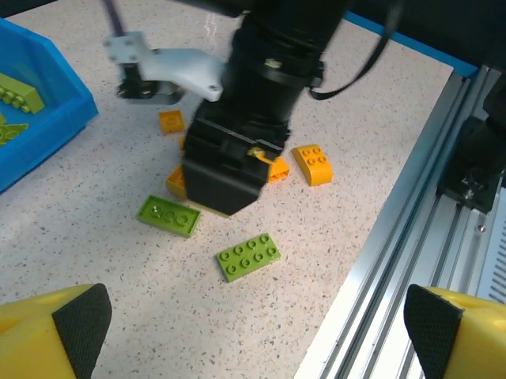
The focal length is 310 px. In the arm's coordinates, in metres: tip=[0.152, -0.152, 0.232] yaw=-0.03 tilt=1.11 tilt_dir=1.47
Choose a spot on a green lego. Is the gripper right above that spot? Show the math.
Green lego: pixel (254, 254)
Going straight down, the gripper lands at: (225, 373)
Offset right in the image ≈ 0.025 m
Offset up in the image ≈ 0.112 m
Image right, in the arm's axes = (cos(yaw), sin(yaw)) = (cos(-0.03), sin(-0.03)) = (1.000, -0.030)
Image up, in the arm's axes = (-sin(yaw), cos(yaw)) = (0.030, 1.000)
Move = offset right × image right + offset up × image up = 0.025 × (1.000, -0.030) + 0.112 × (0.030, 1.000) = (0.028, 0.111) m
Goal = tip + move = (0.152, -0.152) + (0.028, 0.111) = (0.180, -0.041) m
Distance to move = √(0.028² + 0.111²) = 0.114 m
Lined up (within 0.02 m)? 0.114 ≥ 0.02, so no
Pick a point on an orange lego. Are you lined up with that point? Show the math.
Orange lego: pixel (310, 157)
Going straight down, the gripper lands at: (225, 373)
Offset right in the image ≈ 0.097 m
Offset up in the image ≈ 0.249 m
Image right, in the arm's axes = (cos(yaw), sin(yaw)) = (cos(-0.03), sin(-0.03)) = (1.000, -0.030)
Image up, in the arm's axes = (-sin(yaw), cos(yaw)) = (0.030, 1.000)
Move = offset right × image right + offset up × image up = 0.097 × (1.000, -0.030) + 0.249 × (0.030, 1.000) = (0.104, 0.246) m
Goal = tip + move = (0.152, -0.152) + (0.104, 0.246) = (0.256, 0.094) m
Distance to move = √(0.104² + 0.246²) = 0.267 m
Lined up (within 0.02 m)? 0.267 ≥ 0.02, so no
